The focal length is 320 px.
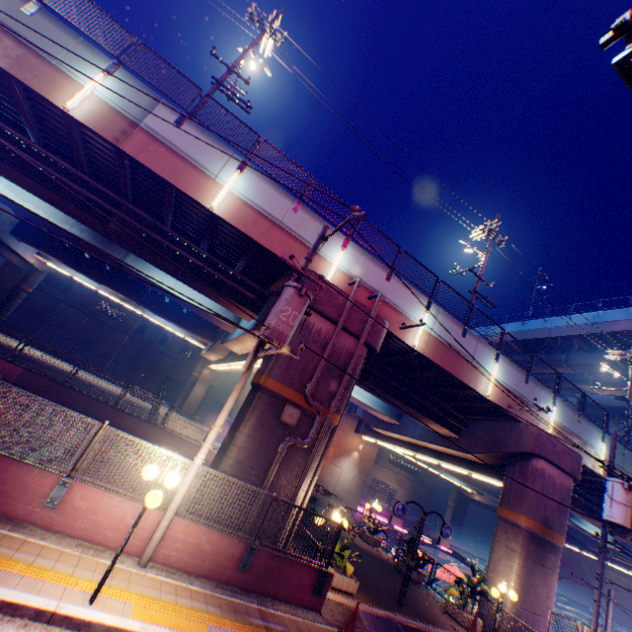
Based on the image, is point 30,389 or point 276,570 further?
point 30,389

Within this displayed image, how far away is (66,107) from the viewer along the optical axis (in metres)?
9.73

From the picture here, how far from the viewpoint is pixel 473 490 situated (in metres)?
47.3

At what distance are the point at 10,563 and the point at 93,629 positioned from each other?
1.83m

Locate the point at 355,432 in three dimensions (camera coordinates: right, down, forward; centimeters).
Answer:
(383, 1112, 3030)

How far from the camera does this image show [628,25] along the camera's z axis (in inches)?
87.9

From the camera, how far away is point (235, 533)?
25.9 ft

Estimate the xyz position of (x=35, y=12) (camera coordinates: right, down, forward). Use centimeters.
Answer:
(-876, -947, 985)

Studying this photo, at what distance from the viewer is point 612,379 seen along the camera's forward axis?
3550cm

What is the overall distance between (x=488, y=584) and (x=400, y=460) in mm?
51524

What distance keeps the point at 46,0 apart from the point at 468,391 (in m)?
22.8

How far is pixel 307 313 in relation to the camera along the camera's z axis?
8.62m

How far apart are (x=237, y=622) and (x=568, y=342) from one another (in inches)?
1590

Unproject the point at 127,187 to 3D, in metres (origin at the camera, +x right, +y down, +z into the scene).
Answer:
(-7.27, -4.98, 12.21)

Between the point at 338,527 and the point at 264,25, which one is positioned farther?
the point at 264,25

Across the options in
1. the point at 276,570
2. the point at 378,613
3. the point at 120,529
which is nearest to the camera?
the point at 120,529

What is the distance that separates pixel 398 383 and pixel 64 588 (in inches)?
601

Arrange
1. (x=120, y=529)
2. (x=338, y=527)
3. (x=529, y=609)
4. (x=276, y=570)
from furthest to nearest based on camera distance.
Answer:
(x=529, y=609)
(x=338, y=527)
(x=276, y=570)
(x=120, y=529)

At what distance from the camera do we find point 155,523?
290 inches

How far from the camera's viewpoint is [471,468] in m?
18.8

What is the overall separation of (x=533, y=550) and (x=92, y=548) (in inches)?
691

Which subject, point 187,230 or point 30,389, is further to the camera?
point 30,389

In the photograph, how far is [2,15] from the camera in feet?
31.2
